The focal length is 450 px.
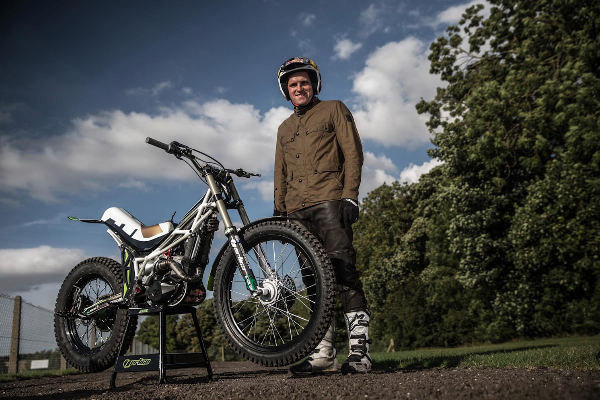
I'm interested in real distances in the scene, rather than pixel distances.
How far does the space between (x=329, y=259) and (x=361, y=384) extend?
3.61ft

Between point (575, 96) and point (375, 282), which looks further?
point (375, 282)

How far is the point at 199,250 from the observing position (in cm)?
398

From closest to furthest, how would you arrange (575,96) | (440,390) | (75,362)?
(440,390) < (75,362) < (575,96)

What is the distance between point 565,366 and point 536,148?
14263mm

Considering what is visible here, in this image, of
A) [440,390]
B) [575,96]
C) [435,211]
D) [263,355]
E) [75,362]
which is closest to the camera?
[440,390]

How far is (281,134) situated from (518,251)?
14404mm

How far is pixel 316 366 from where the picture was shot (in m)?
4.16

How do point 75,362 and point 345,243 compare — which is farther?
point 75,362

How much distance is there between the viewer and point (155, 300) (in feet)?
13.2

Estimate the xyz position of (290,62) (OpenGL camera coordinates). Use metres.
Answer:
(-0.09, 1.36, -4.47)

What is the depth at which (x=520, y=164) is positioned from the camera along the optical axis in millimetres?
16867

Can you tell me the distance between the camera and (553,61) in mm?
15142

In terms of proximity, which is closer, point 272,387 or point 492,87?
point 272,387

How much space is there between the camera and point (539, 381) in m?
2.84

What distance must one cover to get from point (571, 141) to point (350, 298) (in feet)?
40.7

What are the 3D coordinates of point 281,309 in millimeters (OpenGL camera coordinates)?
(-150, -884, -3631)

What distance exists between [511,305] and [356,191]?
651 inches

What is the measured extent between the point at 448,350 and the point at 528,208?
5766 mm

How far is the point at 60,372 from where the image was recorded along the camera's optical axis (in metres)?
7.98

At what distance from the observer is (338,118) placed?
4402mm

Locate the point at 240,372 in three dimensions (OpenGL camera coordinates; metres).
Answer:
(-0.84, -2.43, -6.36)

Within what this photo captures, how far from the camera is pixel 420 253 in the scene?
32.7m
